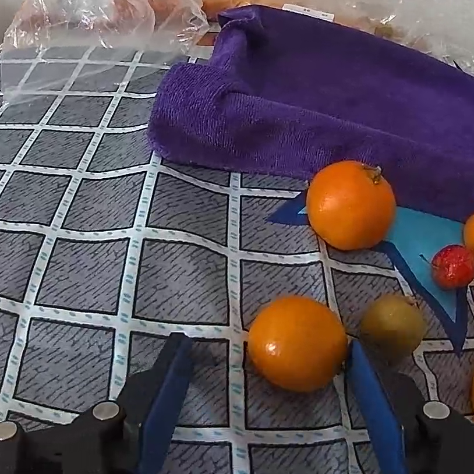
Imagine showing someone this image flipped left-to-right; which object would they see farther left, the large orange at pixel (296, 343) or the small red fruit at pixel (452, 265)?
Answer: the small red fruit
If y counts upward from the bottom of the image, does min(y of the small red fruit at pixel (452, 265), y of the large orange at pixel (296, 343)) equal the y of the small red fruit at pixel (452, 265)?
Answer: no
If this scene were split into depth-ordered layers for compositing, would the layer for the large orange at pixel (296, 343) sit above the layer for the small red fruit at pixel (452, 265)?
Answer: yes
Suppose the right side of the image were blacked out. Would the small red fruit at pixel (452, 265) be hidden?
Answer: yes
